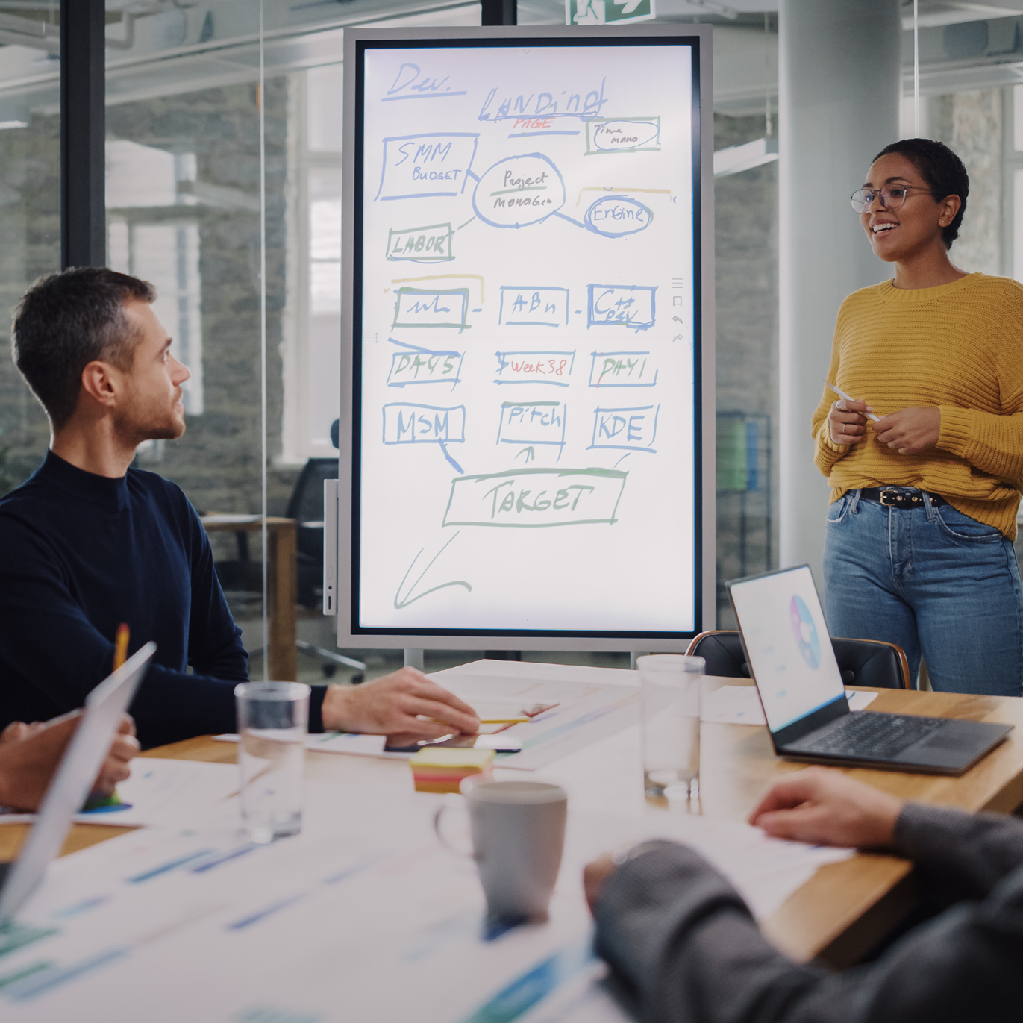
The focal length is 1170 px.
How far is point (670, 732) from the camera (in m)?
1.27
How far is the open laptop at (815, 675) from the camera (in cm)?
150.0
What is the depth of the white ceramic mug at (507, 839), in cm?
88.3
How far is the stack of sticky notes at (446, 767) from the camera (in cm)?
125.2
